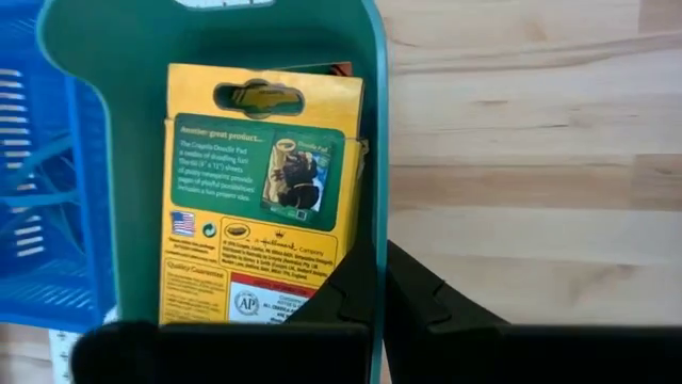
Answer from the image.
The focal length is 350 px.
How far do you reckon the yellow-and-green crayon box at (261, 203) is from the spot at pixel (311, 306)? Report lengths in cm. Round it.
6 cm

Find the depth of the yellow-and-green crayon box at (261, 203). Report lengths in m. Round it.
0.12 m

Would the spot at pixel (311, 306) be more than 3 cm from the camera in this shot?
Yep

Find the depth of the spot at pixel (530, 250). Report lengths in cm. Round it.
29 cm

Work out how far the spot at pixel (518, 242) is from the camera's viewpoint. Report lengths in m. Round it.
0.29 m

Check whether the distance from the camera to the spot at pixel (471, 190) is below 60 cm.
Yep

